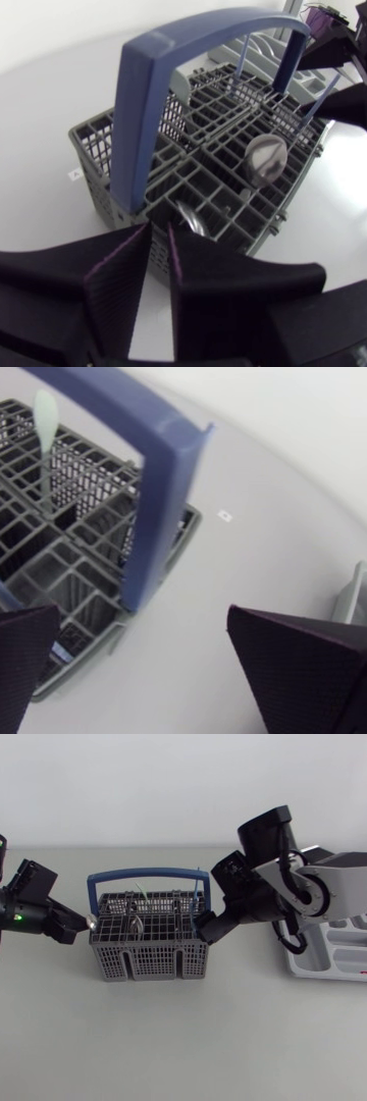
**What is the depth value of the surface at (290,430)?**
50 centimetres

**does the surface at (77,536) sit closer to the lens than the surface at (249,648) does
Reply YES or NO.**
NO

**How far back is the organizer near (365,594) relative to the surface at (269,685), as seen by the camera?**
27 centimetres

